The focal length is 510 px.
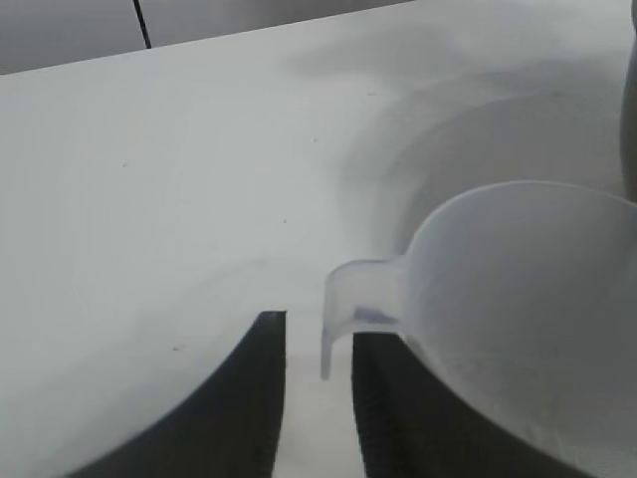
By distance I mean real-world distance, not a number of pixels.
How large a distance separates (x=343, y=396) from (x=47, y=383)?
0.098m

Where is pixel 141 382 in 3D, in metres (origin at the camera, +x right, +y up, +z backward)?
(-0.061, -0.052, -0.171)

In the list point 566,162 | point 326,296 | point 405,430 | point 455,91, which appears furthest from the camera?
point 455,91

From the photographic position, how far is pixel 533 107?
0.932 ft

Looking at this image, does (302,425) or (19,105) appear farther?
(19,105)

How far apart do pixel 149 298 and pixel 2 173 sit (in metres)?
0.115

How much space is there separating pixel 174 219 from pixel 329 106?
11.2 cm

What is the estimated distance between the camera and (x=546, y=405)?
16.4 cm

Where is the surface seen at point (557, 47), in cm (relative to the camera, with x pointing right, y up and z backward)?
(14.9, 11.4, -33.1)

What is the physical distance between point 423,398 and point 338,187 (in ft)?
0.536

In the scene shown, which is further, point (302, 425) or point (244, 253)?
point (244, 253)

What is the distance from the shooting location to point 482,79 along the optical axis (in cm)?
30.5

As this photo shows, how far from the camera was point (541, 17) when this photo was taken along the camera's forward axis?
1.188 feet

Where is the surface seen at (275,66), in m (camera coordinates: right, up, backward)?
(-0.031, 0.098, -0.318)

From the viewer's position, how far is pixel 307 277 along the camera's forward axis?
202 millimetres

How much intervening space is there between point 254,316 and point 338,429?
52mm

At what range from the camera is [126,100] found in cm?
29.3

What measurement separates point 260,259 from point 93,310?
64 mm

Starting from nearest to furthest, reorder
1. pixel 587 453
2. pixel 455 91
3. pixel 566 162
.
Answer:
pixel 587 453
pixel 566 162
pixel 455 91

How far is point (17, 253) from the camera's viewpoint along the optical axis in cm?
21.1

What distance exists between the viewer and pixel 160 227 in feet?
0.724

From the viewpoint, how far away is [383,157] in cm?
25.4

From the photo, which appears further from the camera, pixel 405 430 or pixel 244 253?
pixel 244 253
